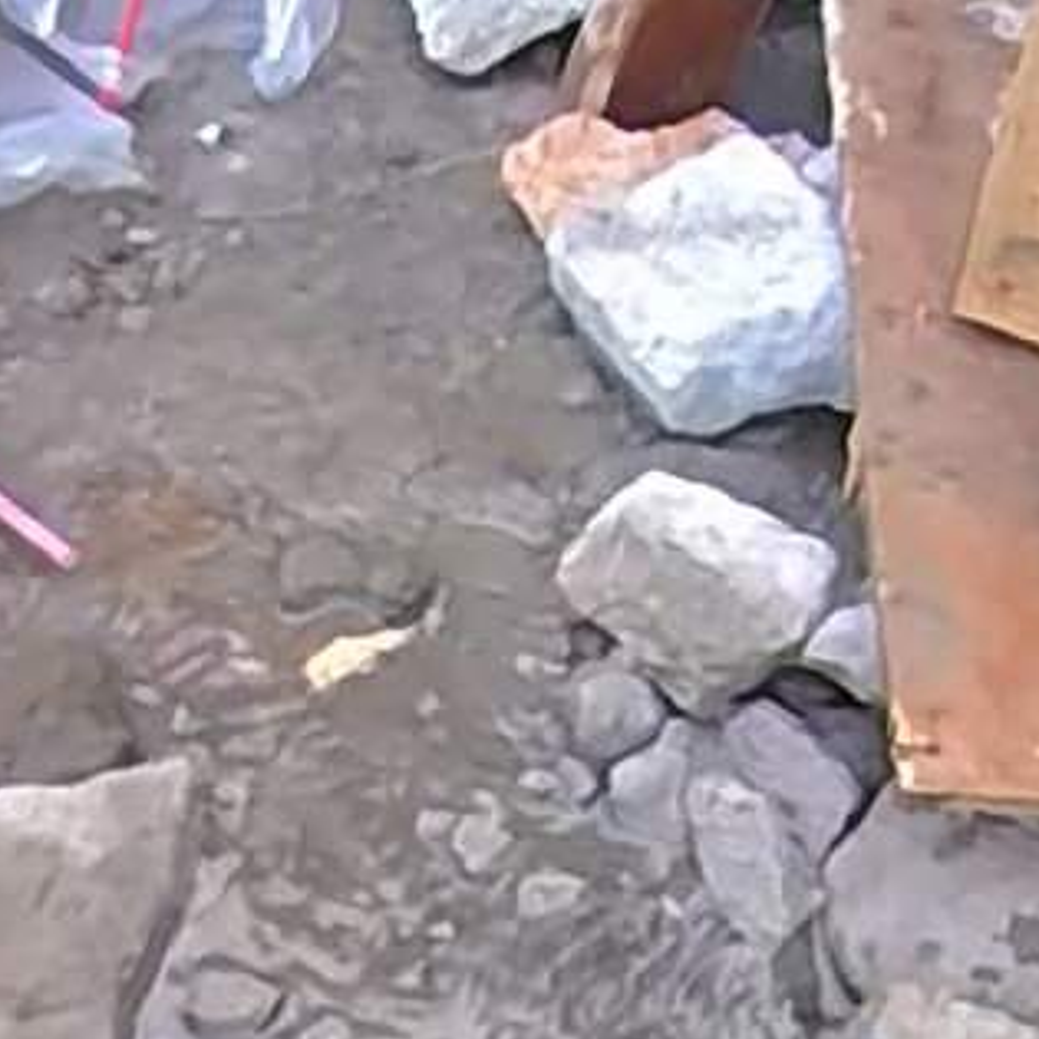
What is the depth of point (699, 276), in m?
0.725
